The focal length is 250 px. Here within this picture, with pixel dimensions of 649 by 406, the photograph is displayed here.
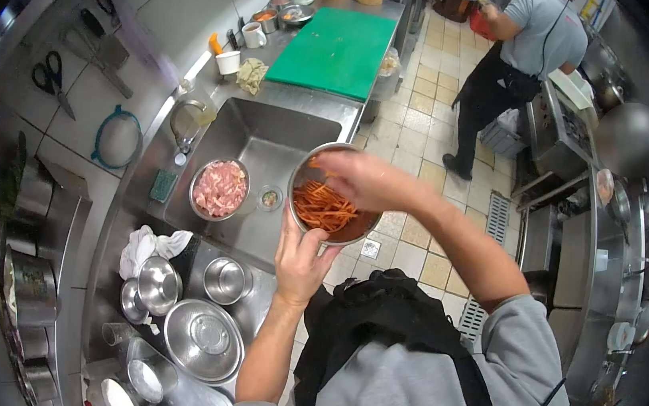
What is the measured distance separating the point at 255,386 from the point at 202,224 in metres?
0.850

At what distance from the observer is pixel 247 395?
0.951ft

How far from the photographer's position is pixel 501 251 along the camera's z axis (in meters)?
0.255

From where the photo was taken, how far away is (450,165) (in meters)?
1.697

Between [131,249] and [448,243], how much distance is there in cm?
88.7

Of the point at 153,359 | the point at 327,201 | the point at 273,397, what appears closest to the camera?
the point at 273,397

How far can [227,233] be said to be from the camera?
1013mm

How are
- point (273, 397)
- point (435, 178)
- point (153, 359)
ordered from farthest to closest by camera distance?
point (435, 178)
point (153, 359)
point (273, 397)

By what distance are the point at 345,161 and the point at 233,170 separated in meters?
0.606

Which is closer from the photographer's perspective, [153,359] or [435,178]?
[153,359]

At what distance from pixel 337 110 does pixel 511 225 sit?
1.793 meters

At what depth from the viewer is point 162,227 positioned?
0.673 metres

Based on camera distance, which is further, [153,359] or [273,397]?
[153,359]

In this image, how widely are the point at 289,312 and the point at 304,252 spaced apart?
11.1cm

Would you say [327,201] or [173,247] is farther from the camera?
[173,247]

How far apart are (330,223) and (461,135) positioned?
1568 millimetres

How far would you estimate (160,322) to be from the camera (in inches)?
24.12

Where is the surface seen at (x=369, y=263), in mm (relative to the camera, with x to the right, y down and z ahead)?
(294, 392, 1539)

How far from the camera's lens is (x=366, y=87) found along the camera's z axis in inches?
31.06

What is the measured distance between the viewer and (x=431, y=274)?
1.468 metres

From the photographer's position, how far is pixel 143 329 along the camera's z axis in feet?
1.954

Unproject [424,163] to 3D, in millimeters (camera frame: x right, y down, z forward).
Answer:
(758, -302, 1746)

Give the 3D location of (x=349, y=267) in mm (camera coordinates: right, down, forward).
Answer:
(164, 420, 1555)
